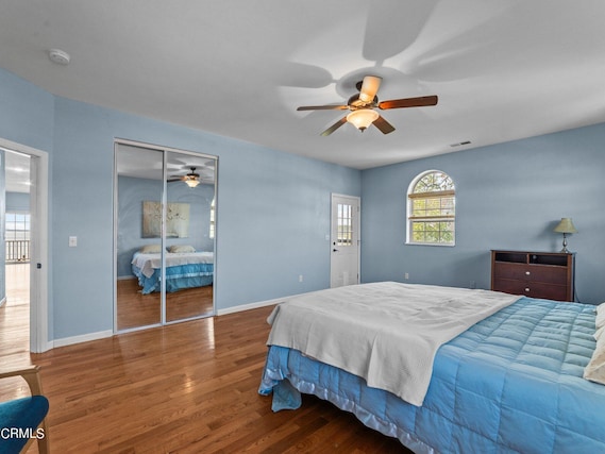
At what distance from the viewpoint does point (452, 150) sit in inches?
199

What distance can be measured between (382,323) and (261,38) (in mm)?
2137

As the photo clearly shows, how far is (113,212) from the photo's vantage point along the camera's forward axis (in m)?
3.27

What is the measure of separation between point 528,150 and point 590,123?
68 centimetres

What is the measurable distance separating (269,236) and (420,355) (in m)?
3.61

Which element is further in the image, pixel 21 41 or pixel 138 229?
pixel 138 229

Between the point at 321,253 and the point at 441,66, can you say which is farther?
the point at 321,253

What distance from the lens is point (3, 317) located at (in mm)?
3739

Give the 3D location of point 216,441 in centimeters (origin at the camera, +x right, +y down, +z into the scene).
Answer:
(-52, 130, 168)

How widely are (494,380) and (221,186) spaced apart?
12.5 ft

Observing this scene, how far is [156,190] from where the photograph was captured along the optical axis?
3.63 metres

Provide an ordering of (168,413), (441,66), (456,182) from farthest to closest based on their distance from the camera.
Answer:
(456,182) > (441,66) > (168,413)

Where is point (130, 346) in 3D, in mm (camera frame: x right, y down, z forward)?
(-1885, 1299, 2986)

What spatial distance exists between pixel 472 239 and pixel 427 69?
3.44m

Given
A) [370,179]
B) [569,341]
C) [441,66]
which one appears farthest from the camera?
[370,179]

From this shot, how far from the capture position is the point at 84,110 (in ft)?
10.0

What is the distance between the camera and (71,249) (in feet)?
9.85

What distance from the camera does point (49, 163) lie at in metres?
2.85

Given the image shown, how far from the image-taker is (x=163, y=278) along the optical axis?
12.1 ft

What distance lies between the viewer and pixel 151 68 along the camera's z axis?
7.85 ft

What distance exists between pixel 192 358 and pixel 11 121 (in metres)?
2.78

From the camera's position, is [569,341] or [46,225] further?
[46,225]

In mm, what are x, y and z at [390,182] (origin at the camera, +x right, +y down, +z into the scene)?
(1848, -945, 6068)
